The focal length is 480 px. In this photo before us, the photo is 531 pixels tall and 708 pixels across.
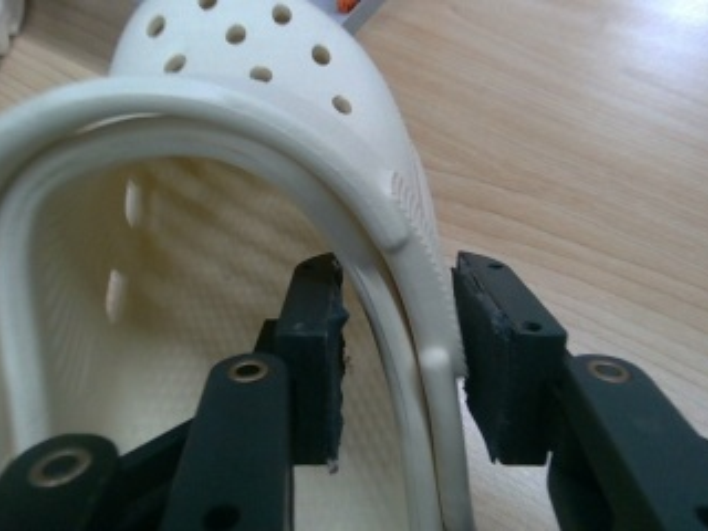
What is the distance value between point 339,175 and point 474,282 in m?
0.04

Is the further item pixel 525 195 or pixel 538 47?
pixel 538 47

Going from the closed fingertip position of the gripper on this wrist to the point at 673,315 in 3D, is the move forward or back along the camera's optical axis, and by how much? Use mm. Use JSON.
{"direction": "forward", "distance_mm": 54}

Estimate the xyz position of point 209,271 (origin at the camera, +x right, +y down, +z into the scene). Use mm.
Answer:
(-50, 2, 165)

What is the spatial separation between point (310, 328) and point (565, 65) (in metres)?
0.21

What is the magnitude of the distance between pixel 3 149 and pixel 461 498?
91mm

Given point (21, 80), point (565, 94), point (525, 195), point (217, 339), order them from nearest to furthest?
point (217, 339) < point (525, 195) < point (565, 94) < point (21, 80)

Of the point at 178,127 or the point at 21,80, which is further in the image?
the point at 21,80

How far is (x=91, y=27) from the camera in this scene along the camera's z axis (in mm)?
257

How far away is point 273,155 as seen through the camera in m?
0.07

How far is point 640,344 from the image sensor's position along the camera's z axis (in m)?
0.16

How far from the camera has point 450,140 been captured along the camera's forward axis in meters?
0.21

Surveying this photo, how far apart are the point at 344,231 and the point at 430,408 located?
0.109 ft

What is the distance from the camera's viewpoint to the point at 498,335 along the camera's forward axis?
76 mm

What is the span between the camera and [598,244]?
0.18 metres

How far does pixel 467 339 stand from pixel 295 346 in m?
0.03

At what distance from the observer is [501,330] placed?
2.96 inches

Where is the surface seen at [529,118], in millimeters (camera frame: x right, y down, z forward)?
(78, -65, 212)

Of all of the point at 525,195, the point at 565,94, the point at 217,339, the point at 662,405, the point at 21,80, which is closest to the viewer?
the point at 662,405

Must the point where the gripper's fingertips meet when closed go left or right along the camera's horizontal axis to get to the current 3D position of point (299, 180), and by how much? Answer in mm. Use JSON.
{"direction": "left", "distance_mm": 18}

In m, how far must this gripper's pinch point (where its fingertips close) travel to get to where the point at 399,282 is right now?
0.03

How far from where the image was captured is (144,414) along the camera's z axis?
14.1 cm

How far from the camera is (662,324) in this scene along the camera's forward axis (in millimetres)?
165

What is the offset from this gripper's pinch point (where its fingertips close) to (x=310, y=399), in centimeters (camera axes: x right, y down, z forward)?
(-1.6, 1.5, -3.6)

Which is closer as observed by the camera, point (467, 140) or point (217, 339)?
point (217, 339)

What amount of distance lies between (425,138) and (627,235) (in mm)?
89

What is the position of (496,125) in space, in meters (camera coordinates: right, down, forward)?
(0.063, -0.062, 0.211)
